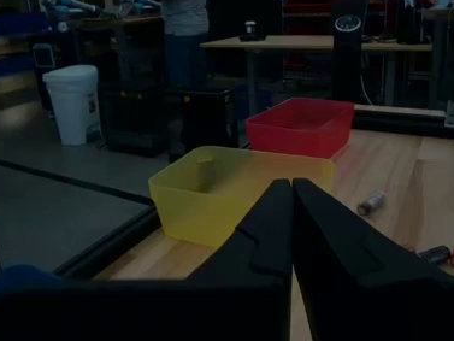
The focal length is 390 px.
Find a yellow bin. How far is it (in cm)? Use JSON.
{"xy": [196, 197], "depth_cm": 39.6}
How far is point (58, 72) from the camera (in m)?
3.048
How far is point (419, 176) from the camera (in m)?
0.557
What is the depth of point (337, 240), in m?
0.069
